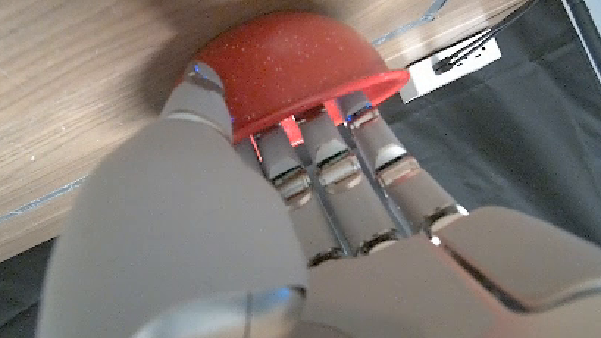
What's the range from the camera to point (403, 40)? (Unit: m) Round it.
Roughly 0.34 m.
What's the distance to point (453, 75) from the camera position? (Unit: m) Round it.
I'd estimate 0.52 m.
What's the range from the camera to point (68, 122)? (Unit: m) Round it.
Roughly 0.17 m.
